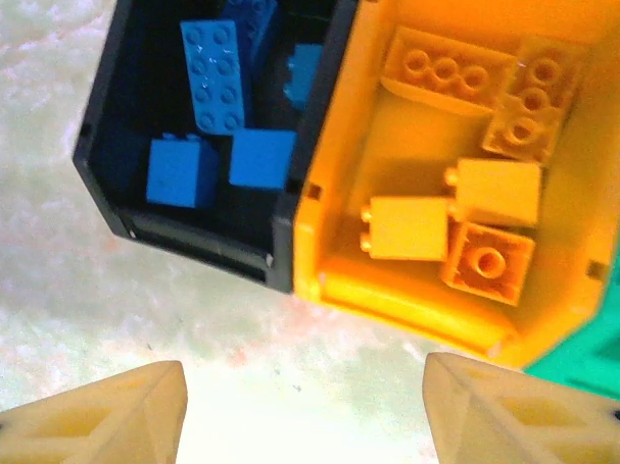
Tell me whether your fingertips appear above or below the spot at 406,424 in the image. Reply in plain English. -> The fingertips appear above the spot at 406,424 in the image.
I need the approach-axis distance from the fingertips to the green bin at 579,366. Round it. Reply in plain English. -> 0.06 metres.
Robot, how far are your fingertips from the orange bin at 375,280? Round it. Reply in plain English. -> About 0.12 metres.
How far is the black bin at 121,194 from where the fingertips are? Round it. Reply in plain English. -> 0.18 metres.
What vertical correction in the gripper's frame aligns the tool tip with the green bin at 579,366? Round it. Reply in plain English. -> For the arm to point straight at the green bin at 579,366, its up/down shift in the tool frame is 0.06 metres down.
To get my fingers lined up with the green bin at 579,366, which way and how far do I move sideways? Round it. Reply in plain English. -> Looks like 0.13 metres right.
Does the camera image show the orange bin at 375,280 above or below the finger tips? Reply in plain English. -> The orange bin at 375,280 appears above the finger tips in the camera image.
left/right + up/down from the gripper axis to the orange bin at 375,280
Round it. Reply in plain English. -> Move the gripper 0.04 metres right and 0.04 metres down.
